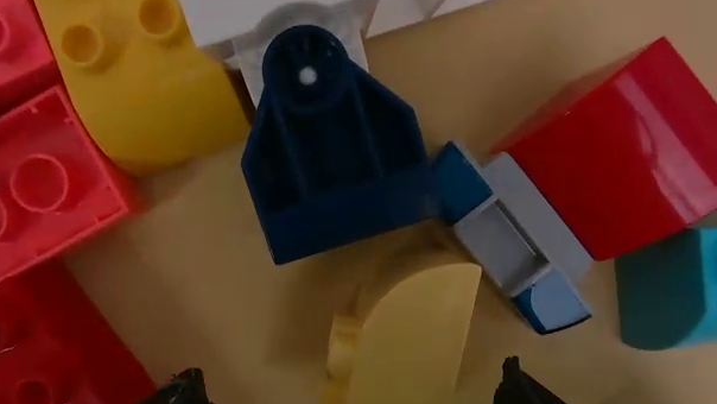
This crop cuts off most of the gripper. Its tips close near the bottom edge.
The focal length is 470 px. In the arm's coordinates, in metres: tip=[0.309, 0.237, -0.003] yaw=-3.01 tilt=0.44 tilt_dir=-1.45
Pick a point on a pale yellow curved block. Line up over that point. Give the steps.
Pale yellow curved block: pixel (404, 385)
Going straight down, the gripper lands at: (349, 397)
Offset right in the picture: about 0.010 m
Offset up in the picture: about 0.006 m
Picture right, in the arm's axes = (cos(yaw), sin(yaw)) = (cos(-3.01), sin(-3.01)) = (-0.991, -0.131)
Picture up, in the arm's axes = (-sin(yaw), cos(yaw)) = (0.131, -0.991)
Move = offset right * picture right + offset up * picture up = 0.010 * (-0.991, -0.131) + 0.006 * (0.131, -0.991) = (-0.009, -0.007) m
Target = tip + move = (0.309, 0.237) + (-0.009, -0.007) = (0.300, 0.230) m
Distance to move = sqrt((-0.009)^2 + (-0.007)^2) = 0.011 m
Lined up before moving (within 0.02 m)? 0.011 < 0.02, so yes
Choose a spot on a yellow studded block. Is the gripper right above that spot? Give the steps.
Yellow studded block: pixel (134, 71)
Going straight down, the gripper lands at: (349, 397)
Offset right in the picture: about -0.043 m
Offset up in the picture: about 0.066 m
Picture right, in the arm's axes = (cos(yaw), sin(yaw)) = (cos(-3.01), sin(-3.01)) = (-0.991, -0.131)
Picture up, in the arm's axes = (-sin(yaw), cos(yaw)) = (0.131, -0.991)
Move = offset right * picture right + offset up * picture up = -0.043 * (-0.991, -0.131) + 0.066 * (0.131, -0.991) = (0.051, -0.060) m
Target = tip + move = (0.309, 0.237) + (0.051, -0.060) = (0.360, 0.177) m
Distance to move = sqrt(0.051^2 + (-0.060)^2) = 0.079 m
Lined up (within 0.02 m)? 0.079 >= 0.02, so no
